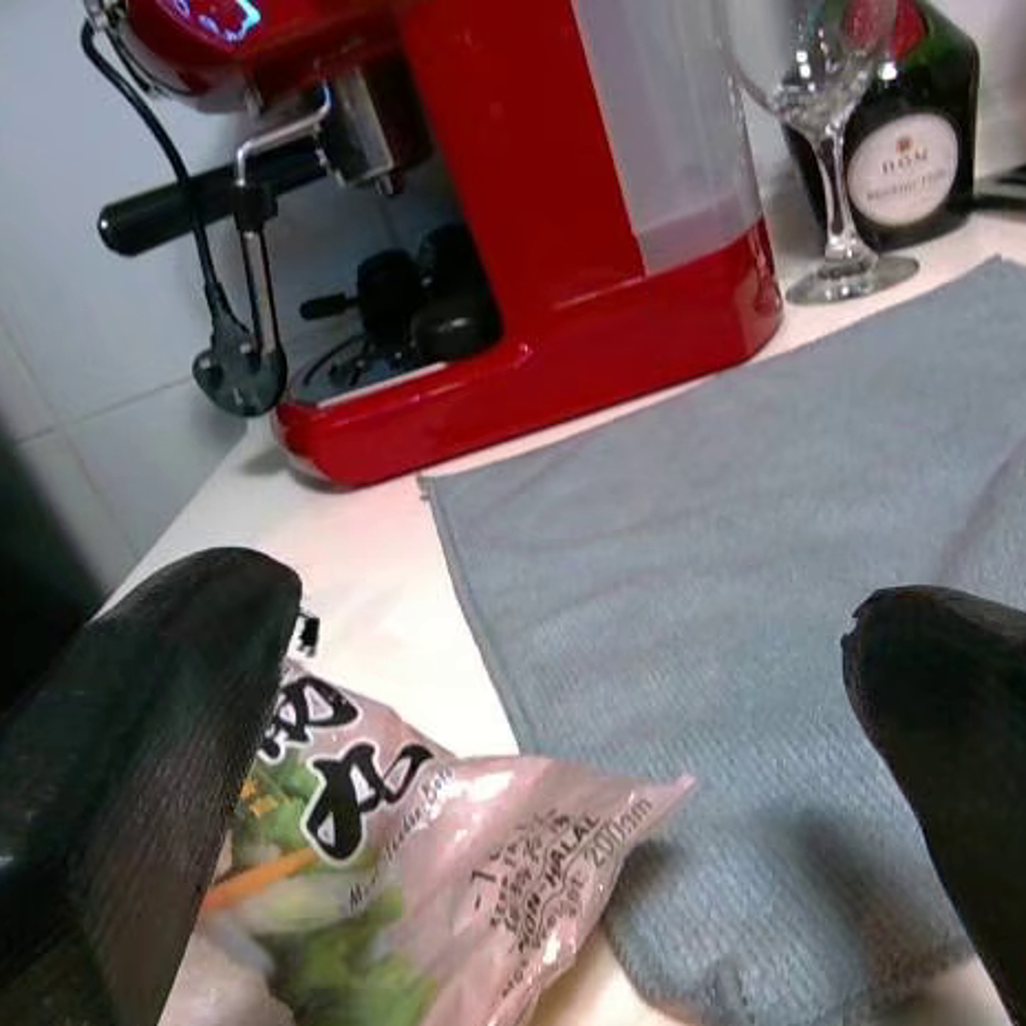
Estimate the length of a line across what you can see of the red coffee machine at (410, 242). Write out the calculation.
Actual size ≈ 33.2 cm
Edge pixels: (109, 242), (766, 242)
Apparent size = 766 - 109 = 657 px
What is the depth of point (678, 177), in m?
0.371
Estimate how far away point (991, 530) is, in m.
0.212
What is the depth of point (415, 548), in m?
0.341
